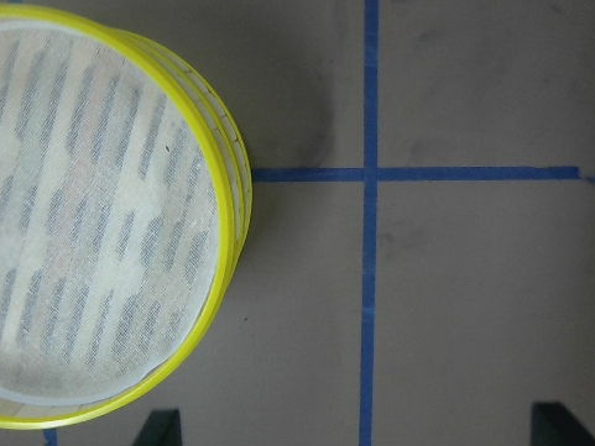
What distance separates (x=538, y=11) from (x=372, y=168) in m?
0.155

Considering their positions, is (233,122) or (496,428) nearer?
(233,122)

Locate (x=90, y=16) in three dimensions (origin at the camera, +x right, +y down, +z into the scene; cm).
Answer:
(-13.9, -13.9, 38.4)

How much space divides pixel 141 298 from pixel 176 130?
0.324 feet

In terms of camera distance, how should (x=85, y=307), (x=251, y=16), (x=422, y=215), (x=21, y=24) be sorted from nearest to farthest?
(x=21, y=24) < (x=85, y=307) < (x=251, y=16) < (x=422, y=215)

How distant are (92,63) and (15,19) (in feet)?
0.134

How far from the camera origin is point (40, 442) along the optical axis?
17.68 inches

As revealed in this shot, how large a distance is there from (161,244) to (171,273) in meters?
0.018

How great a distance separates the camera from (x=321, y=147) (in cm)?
40.4

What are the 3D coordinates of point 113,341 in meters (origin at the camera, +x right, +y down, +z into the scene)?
(-0.106, 0.068, 0.334)

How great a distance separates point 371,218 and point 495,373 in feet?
0.515

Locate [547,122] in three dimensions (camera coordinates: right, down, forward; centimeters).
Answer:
(17.7, -7.1, 40.1)

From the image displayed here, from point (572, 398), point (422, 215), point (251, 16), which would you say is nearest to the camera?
point (251, 16)

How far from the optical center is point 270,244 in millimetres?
418

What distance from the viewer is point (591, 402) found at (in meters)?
0.446

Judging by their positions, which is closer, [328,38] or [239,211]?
[239,211]

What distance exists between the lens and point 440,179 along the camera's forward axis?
409mm

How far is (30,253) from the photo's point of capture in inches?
13.06

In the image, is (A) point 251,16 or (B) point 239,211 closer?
(B) point 239,211

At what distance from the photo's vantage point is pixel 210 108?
1.067 ft

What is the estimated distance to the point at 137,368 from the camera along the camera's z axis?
1.074ft

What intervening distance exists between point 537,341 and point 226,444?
25.1cm

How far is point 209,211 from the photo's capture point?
32.3 cm
